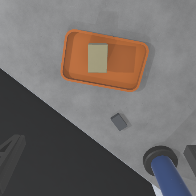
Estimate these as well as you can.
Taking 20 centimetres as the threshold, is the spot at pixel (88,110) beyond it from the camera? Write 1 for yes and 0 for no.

1

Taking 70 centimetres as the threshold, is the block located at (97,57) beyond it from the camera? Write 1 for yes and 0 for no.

0

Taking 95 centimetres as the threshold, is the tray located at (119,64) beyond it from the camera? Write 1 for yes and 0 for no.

0

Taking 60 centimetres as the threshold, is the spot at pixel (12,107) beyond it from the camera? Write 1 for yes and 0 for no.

1

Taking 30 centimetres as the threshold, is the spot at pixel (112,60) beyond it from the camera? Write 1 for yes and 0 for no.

1

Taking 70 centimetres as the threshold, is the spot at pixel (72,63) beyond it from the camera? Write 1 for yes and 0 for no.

0

